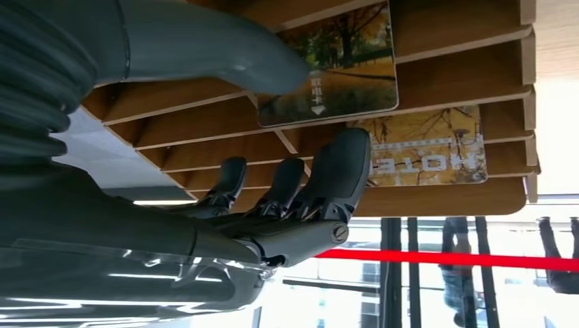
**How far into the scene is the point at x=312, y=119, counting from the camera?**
about 144 millimetres

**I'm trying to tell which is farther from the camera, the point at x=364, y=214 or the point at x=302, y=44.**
the point at x=364, y=214

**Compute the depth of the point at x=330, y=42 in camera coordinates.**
about 133 millimetres

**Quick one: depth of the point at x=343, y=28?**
about 129 millimetres

